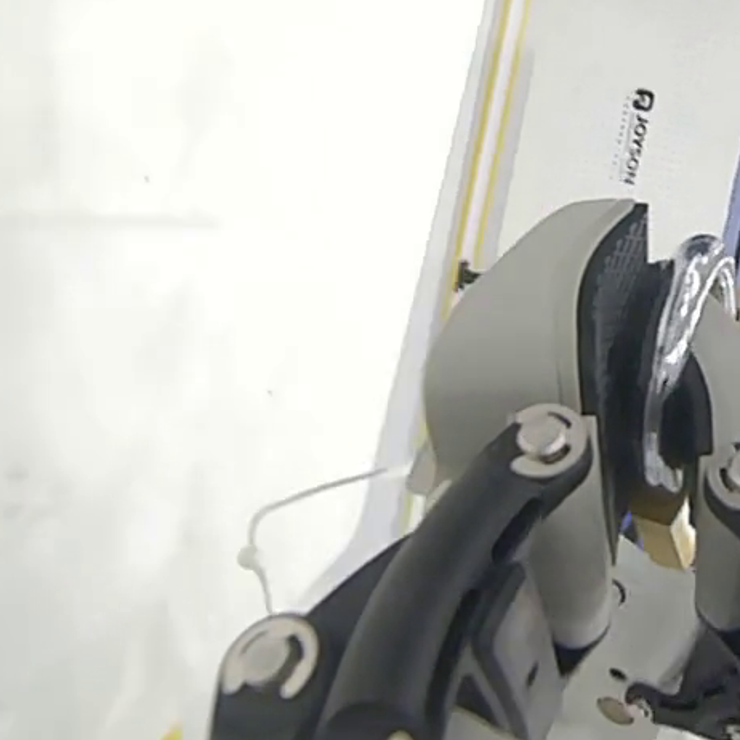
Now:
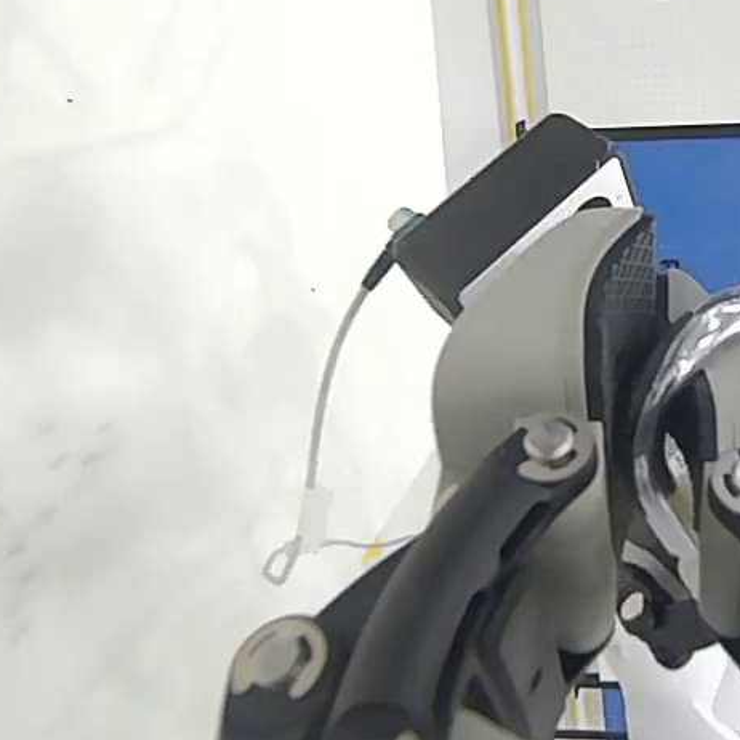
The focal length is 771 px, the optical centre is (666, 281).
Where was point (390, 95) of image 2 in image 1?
[389, 225]
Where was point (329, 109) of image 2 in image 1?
[338, 227]
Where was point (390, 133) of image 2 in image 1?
[379, 259]
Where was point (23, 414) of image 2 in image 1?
out of view
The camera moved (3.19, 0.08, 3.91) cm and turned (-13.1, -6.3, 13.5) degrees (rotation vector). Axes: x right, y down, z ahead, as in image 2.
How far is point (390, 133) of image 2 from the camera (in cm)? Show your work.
Match in image 1: (379, 259)
Lens distortion: small
With the camera's turn undone = (379, 259) rotated by (13.1, 6.3, -13.5) degrees = (448, 142)
Shift in x = 448 - 390 = 58 px
Pixels from centre = 448 - 666 = -218 px
Depth = (focal length * move right - pixels from centre * move ahead) / shift = (771 * 3.19 - (-218) * 3.91) / 58 = (2459.49 - (-852.38)) / 58 = 3311.87 / 58 = 57.1 cm
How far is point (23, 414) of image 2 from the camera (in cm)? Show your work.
Match in image 1: out of view, so can't triangulate
Estimated depth ~ 26.0 cm
